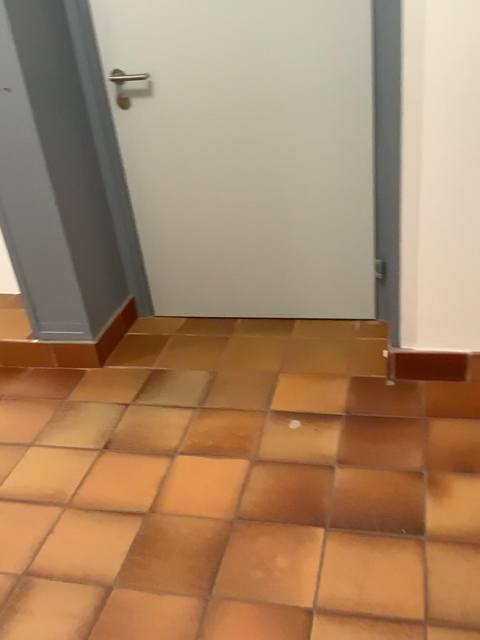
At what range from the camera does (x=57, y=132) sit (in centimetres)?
229

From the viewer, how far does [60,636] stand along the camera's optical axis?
5.09ft

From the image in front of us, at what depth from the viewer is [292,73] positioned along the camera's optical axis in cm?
227

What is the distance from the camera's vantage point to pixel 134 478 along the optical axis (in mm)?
2009

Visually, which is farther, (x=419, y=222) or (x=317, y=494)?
(x=419, y=222)

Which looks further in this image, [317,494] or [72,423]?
[72,423]

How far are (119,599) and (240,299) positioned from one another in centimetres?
141

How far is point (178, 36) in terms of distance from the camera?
2.30m

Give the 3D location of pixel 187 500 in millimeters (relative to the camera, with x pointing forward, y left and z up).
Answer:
(1904, 151, -522)

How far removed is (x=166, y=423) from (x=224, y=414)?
20 cm

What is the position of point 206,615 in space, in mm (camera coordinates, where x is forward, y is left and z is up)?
(1558, 80, -699)

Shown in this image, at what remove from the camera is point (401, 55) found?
180cm

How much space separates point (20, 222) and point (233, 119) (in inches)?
33.4

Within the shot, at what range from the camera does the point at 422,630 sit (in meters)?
1.45

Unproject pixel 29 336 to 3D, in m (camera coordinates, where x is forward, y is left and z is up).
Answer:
(2.68, 0.84, -0.07)

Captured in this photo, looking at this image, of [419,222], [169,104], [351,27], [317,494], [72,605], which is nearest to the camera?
[72,605]

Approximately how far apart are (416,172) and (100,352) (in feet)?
4.58

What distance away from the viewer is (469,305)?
2128 millimetres

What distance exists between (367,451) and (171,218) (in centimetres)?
124

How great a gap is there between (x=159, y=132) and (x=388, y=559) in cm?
170

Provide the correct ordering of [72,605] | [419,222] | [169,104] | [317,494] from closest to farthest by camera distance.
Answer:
[72,605] → [317,494] → [419,222] → [169,104]

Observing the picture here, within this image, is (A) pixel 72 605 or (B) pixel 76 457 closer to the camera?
(A) pixel 72 605

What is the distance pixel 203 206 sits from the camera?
2.61 meters
